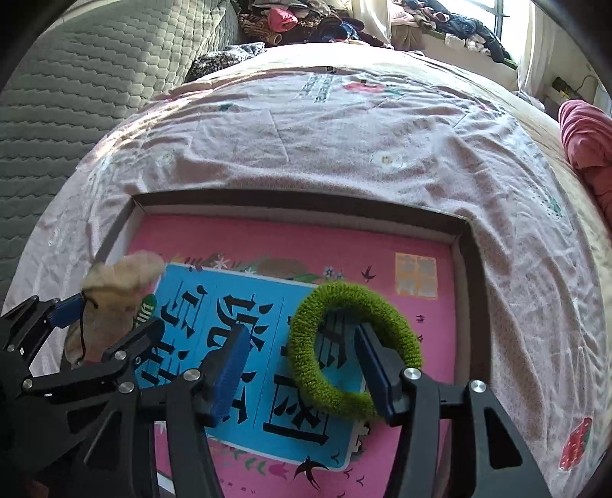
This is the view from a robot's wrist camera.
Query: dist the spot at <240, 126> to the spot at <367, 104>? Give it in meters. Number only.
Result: 0.185
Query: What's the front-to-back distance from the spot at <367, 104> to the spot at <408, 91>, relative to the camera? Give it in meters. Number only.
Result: 0.046
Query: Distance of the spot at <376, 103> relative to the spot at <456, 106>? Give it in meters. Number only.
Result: 0.191
